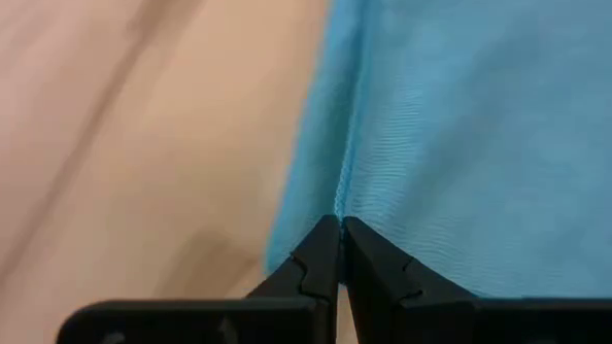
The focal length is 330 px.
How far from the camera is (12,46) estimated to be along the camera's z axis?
0.453 feet

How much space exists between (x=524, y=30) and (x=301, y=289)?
19.8cm

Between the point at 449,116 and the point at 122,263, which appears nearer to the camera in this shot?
the point at 122,263

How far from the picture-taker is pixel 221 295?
0.142 metres

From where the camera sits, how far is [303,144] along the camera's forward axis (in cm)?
15.5

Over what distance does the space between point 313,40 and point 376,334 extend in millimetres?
136

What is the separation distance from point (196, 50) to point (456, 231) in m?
0.148

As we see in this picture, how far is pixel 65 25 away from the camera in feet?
0.468

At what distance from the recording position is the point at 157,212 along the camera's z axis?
0.464ft

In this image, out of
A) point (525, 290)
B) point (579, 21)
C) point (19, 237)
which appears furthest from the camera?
point (579, 21)

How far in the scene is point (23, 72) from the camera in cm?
13.8

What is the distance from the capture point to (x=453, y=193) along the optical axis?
16.1 cm

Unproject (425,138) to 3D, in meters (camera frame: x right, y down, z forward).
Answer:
(0.057, -0.016, 0.160)

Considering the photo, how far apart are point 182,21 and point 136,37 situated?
22mm

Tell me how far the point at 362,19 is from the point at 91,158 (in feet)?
0.453

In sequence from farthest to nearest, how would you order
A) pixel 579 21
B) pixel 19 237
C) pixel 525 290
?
pixel 579 21, pixel 525 290, pixel 19 237

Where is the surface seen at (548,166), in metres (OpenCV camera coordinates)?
(0.128, -0.003, 0.173)

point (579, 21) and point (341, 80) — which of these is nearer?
point (341, 80)

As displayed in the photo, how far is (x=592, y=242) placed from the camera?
0.549ft

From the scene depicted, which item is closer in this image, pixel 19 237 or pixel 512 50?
pixel 19 237

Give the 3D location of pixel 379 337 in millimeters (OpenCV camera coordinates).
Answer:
(15, 33, 67)

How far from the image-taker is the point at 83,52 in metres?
0.143

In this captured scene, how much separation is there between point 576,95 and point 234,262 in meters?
0.203
